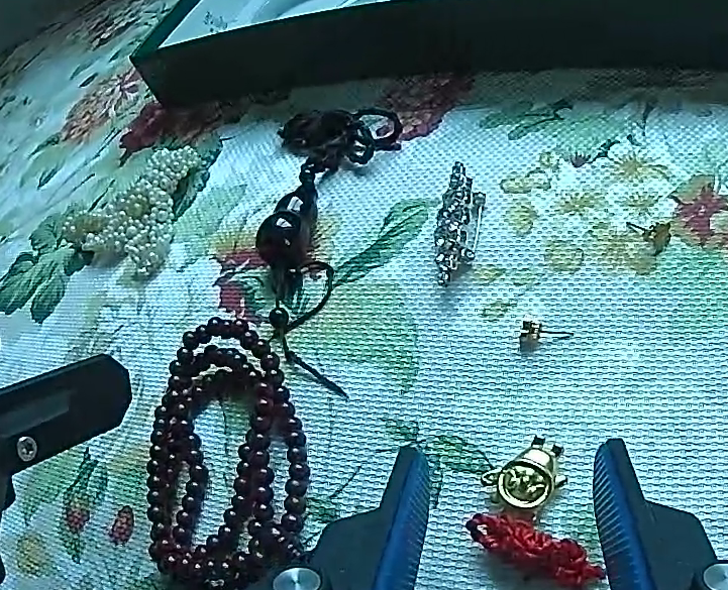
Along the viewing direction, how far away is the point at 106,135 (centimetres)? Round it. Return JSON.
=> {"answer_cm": 32}
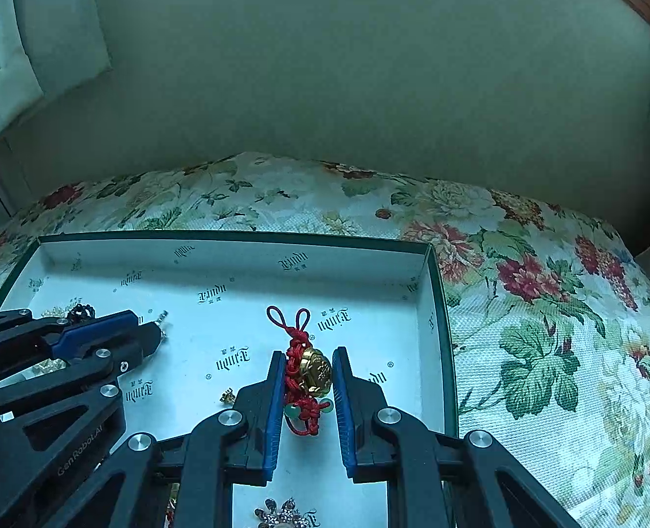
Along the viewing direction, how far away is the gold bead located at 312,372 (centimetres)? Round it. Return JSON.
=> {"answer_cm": 11}
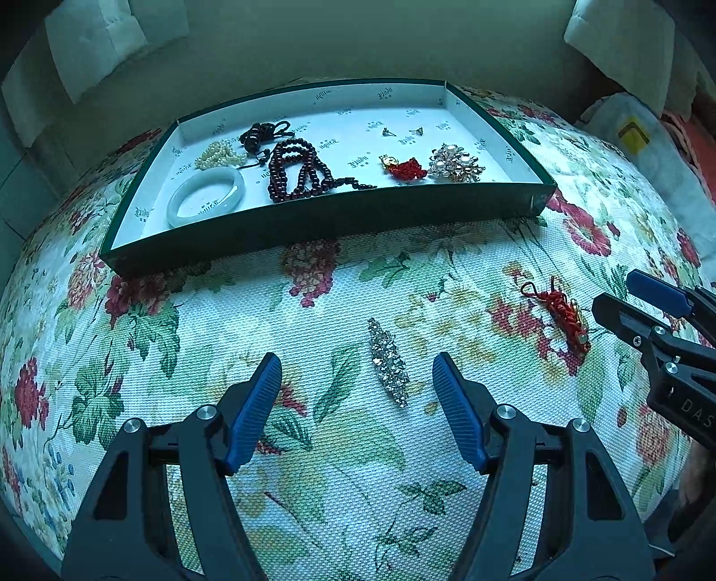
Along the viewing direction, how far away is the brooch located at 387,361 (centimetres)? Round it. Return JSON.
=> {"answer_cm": 13}
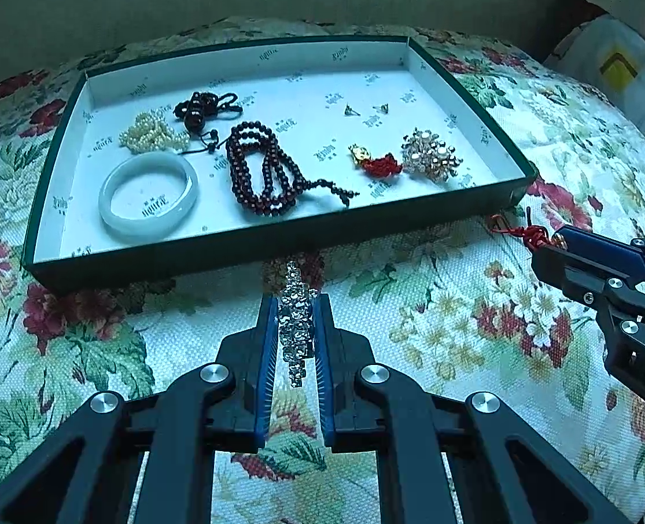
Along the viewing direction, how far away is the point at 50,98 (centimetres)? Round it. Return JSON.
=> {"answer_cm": 29}
